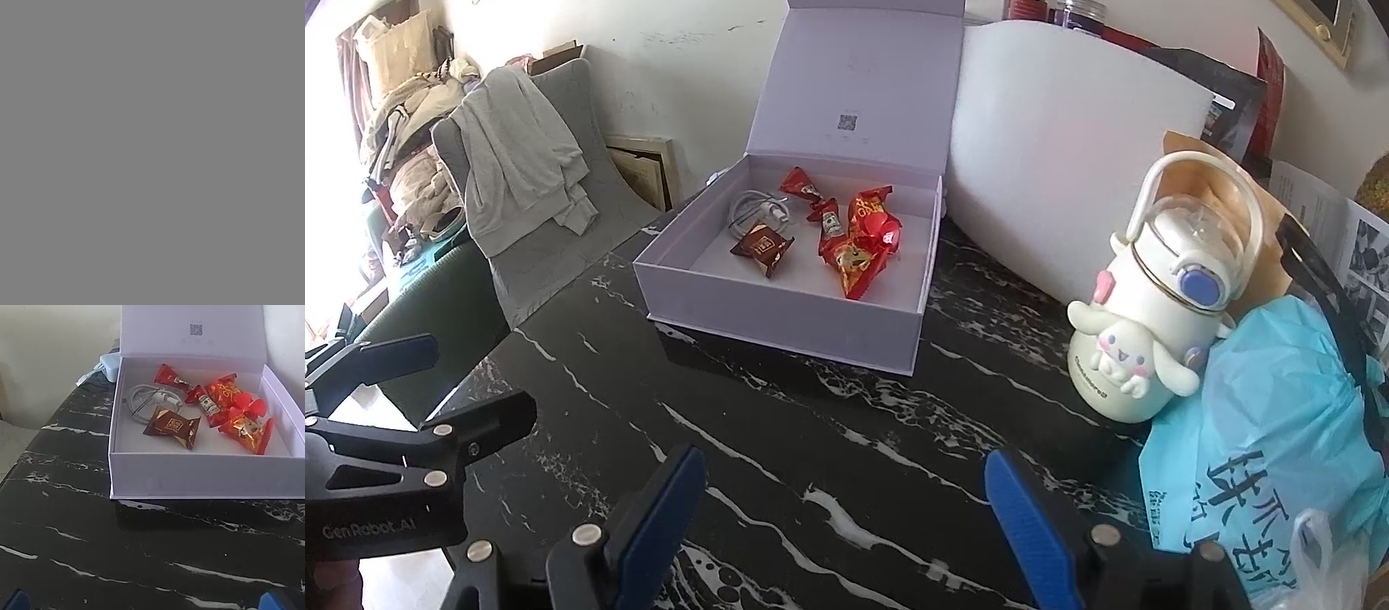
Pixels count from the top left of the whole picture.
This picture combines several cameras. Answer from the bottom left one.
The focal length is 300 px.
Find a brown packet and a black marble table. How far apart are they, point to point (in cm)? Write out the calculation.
Brown packet: at (173, 428), depth ≈ 34.6 cm
Black marble table: at (156, 579), depth ≈ 24.6 cm
Offset across the image ≈ 15.4 cm
Depth offset = 34.6 - 24.6 = 10.0 cm
Distance = √(offset across the image² + depth offset²) = √(15.4² + 10.0²) = 18.4 cm
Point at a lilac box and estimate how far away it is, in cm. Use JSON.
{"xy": [212, 462], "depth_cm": 26.4}
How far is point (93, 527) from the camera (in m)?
0.279
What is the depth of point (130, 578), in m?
0.246
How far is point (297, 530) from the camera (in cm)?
27.6
